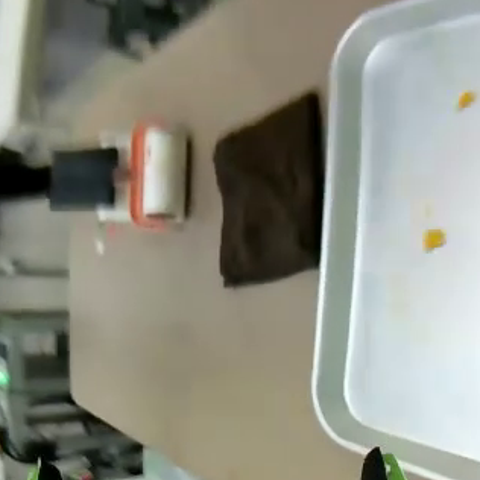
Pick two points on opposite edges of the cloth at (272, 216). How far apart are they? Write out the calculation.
True span ≈ 16.8 cm
Edge pixels: (266, 115), (276, 278)
Apparent span = √((276 − 266)² + (278 − 115)²) = 163 px
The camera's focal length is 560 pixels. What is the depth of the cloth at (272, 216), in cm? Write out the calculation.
Distance = focal length × true span / apparent span = 560 × 16.8 / 163 = 57.7 cm
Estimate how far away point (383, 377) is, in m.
0.430
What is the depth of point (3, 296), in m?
3.076
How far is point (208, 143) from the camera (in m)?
0.664
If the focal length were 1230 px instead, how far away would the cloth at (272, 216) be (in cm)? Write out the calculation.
Distance = focal length × true span / apparent span = 1230 × 16.8 / 163 = 126.8 cm
